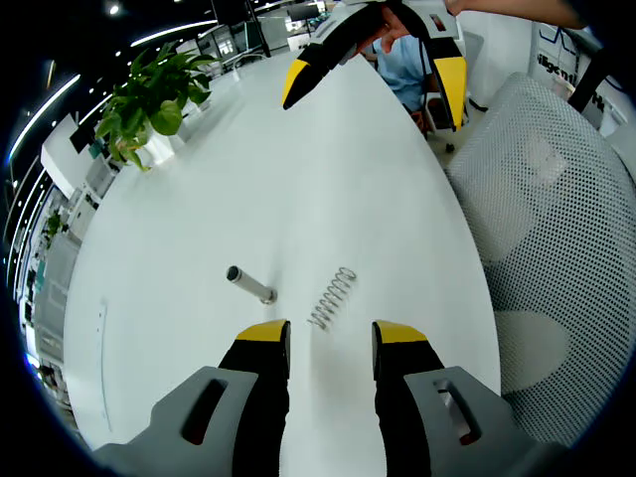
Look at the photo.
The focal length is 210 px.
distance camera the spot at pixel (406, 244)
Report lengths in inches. 7.0
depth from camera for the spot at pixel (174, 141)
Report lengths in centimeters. 39.8
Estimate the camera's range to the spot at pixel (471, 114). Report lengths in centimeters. 171.2
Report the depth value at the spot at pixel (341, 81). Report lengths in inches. 17.1
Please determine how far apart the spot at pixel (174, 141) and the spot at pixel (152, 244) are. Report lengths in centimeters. 31.6
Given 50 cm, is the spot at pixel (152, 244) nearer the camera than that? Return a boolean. True
